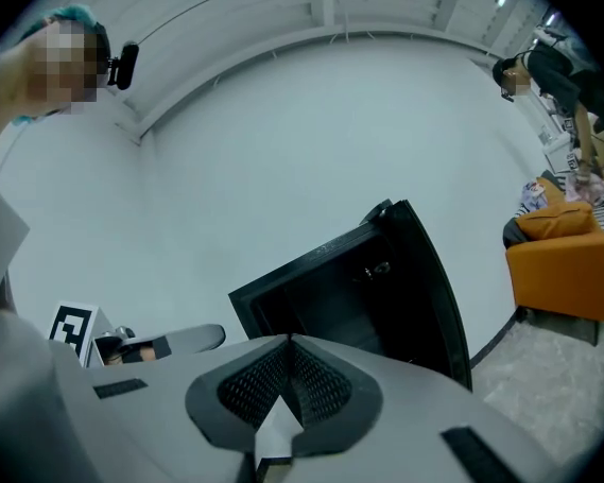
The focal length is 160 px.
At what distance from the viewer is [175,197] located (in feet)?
2.68

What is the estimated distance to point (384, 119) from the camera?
76.3 centimetres

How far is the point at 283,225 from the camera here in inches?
28.80

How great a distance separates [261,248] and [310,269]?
0.47 metres

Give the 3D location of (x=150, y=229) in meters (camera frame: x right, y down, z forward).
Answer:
(-0.957, -0.090, 0.775)

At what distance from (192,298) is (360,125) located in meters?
1.31

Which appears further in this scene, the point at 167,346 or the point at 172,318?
the point at 172,318

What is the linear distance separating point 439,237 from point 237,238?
98.3cm

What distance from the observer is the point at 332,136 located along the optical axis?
2.542ft

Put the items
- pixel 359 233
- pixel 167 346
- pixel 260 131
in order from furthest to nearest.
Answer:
pixel 260 131 > pixel 359 233 > pixel 167 346

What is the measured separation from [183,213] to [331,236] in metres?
0.84

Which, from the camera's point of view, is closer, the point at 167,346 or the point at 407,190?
the point at 167,346

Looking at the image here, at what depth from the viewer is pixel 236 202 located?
2.538ft

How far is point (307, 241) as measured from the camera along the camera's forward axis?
2.329 feet

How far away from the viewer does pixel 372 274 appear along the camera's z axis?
0.34 m

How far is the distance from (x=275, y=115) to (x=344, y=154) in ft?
1.65

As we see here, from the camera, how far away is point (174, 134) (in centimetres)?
92.3

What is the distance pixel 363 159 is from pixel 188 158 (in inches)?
41.78

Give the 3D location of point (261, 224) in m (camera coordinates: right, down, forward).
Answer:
(-0.190, -0.082, 0.743)

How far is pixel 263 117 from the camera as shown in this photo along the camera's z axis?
0.84 m

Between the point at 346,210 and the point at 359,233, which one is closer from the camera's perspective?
the point at 359,233

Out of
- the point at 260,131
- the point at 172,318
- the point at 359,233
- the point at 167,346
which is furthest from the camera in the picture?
the point at 260,131

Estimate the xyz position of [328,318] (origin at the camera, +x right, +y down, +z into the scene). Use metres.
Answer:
(0.103, 0.290, 0.563)
